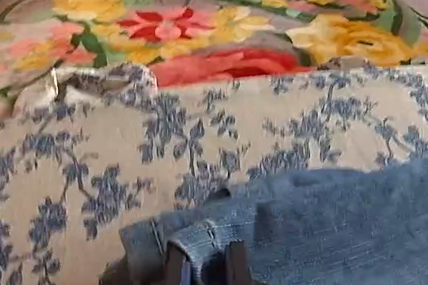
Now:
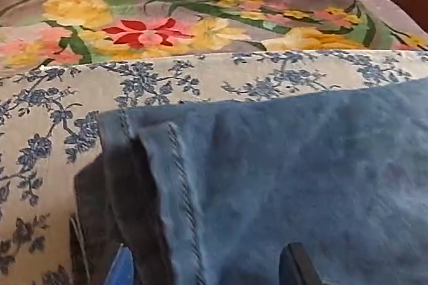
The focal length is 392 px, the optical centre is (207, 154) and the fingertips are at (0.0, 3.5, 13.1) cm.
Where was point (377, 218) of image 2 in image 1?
out of view
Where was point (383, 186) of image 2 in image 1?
out of view
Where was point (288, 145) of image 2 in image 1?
[353, 237]
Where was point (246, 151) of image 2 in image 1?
[295, 252]
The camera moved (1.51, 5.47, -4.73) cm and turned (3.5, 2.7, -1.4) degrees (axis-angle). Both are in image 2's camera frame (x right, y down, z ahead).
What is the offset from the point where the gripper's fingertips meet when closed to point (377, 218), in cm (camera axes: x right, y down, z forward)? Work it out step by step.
In image 1: out of view, so can't triangulate
Estimated depth ≈ 19.3 cm
Right of the camera ≈ 9.0 cm
Down from the camera ≈ 3.4 cm
From the fingertips = (right, down, depth) - fingertips = (9.0, 3.4, 19.3) - (0.0, 3.5, 13.1) = (9.0, -0.1, 6.2) cm
Between the fingers? no
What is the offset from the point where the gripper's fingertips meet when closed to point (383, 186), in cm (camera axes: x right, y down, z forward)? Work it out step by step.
In image 1: out of view, so can't triangulate
Estimated depth ≈ 20.6 cm
Right of the camera ≈ 10.0 cm
Down from the camera ≈ 1.8 cm
From the fingertips = (right, down, depth) - fingertips = (10.0, 1.8, 20.6) - (0.0, 3.5, 13.1) = (10.0, -1.7, 7.5) cm
Between the fingers? no
